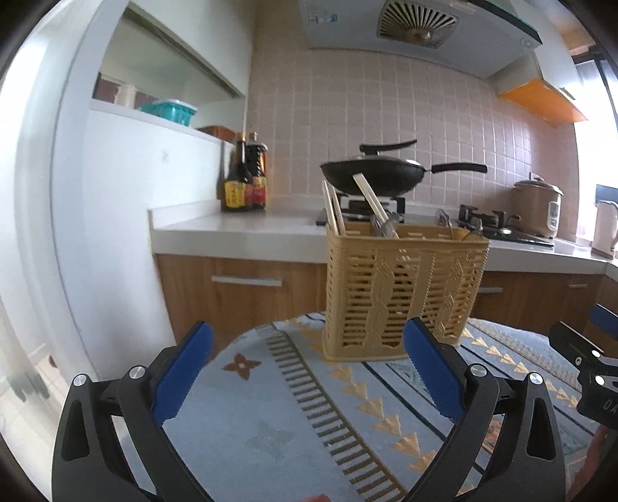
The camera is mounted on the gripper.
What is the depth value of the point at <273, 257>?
40.5 cm

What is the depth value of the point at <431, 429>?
14.7 cm

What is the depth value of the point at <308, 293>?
42.6 cm

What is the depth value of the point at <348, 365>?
24.3 cm

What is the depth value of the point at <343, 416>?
17.5 cm

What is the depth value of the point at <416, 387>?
20.1 cm

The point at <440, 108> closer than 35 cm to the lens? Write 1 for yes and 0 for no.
0

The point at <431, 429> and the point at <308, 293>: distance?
31.2 cm

